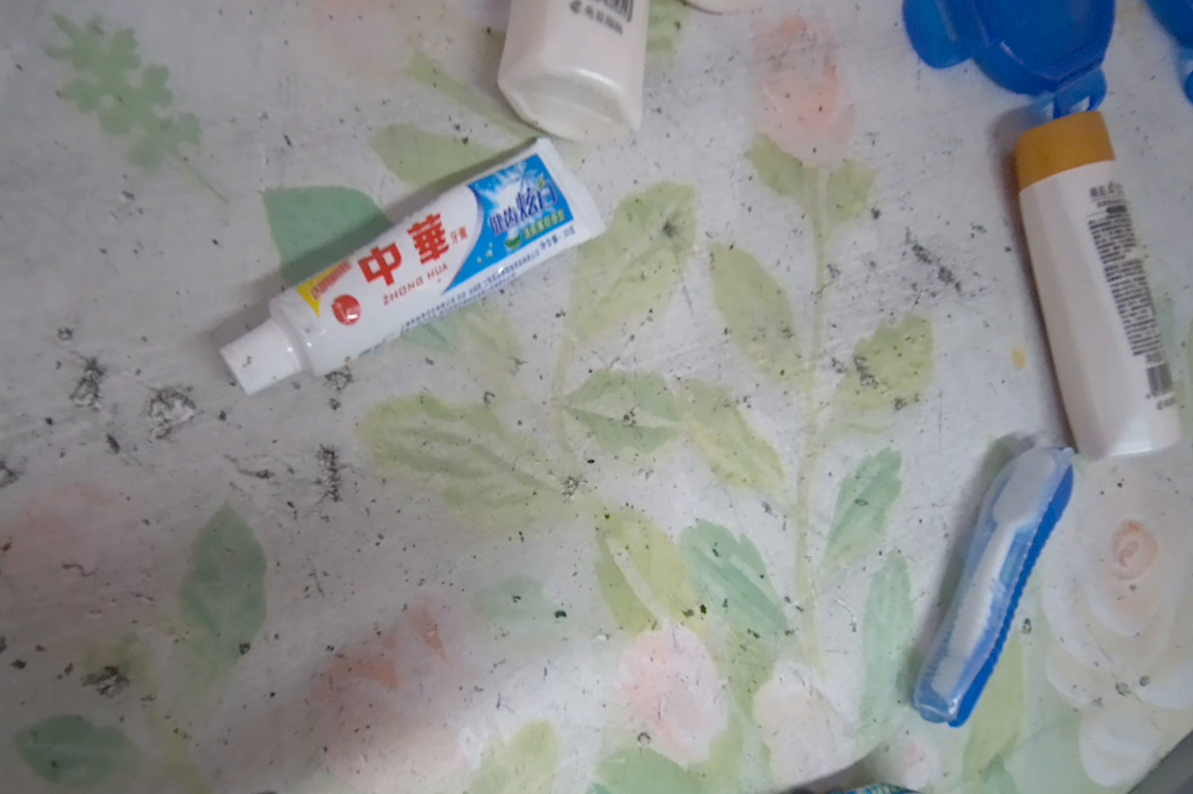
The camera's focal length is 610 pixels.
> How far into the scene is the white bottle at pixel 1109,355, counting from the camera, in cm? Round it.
22
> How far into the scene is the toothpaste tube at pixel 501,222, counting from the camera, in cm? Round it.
16
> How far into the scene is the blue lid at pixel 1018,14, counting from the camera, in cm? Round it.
23
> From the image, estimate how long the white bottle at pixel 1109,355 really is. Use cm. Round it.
12
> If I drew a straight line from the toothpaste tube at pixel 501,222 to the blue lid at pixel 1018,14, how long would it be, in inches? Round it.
9
